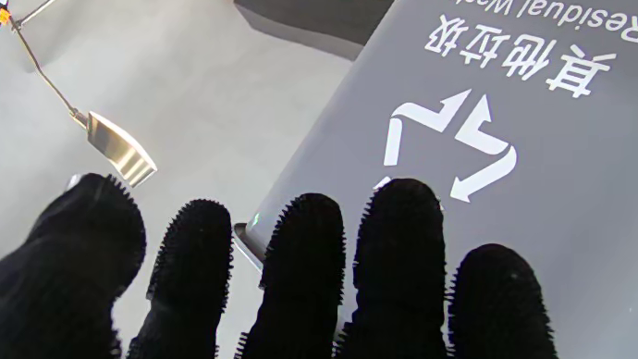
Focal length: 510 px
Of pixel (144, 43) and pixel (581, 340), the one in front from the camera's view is pixel (581, 340).
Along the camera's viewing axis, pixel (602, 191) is 22 centimetres out.
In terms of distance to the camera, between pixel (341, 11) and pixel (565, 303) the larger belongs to pixel (341, 11).
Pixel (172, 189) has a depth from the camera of 78 centimetres.
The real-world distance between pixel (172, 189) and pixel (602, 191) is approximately 65 centimetres.
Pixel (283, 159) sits 66 centimetres from the camera.
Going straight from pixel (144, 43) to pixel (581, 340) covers 80 centimetres.
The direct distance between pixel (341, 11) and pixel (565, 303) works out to 55 centimetres.
